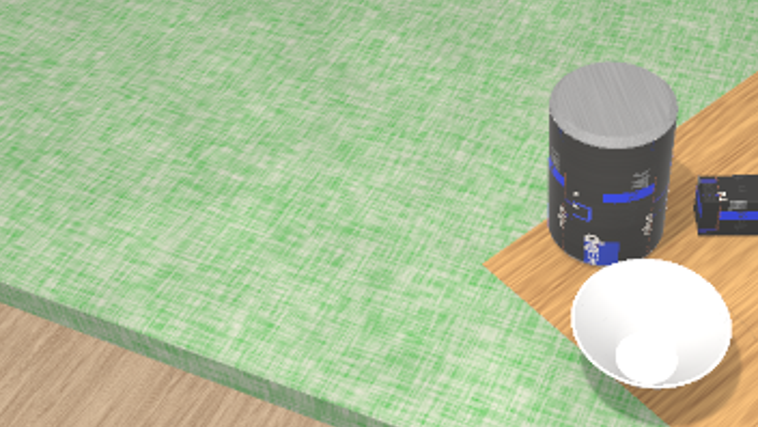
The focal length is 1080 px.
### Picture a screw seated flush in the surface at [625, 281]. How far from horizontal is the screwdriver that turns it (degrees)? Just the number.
34

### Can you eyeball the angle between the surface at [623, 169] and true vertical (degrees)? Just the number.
0

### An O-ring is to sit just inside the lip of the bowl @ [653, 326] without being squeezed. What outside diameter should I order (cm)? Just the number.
8.4

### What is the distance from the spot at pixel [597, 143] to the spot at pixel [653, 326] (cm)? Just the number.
11.6

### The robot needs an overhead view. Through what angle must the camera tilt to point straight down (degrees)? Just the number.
43

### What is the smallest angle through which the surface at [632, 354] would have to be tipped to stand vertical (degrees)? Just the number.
90

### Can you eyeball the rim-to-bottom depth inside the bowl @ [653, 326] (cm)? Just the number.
3.5

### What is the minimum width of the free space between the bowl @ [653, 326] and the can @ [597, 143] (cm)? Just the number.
2.5

